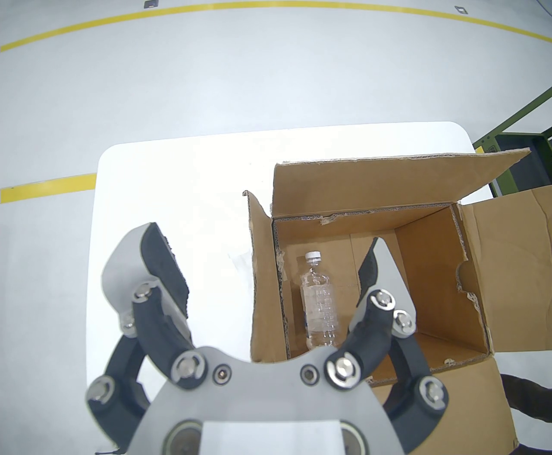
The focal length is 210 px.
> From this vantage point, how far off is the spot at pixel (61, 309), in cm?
Maybe 92.6 cm.
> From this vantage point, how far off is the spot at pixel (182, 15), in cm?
Maybe 146.7 cm.
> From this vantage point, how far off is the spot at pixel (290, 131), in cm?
Maybe 52.2 cm.
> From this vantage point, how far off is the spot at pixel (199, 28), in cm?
Maybe 143.4 cm.
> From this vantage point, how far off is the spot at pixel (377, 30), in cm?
Maybe 157.1 cm.
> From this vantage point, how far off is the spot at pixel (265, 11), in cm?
Maybe 153.1 cm.
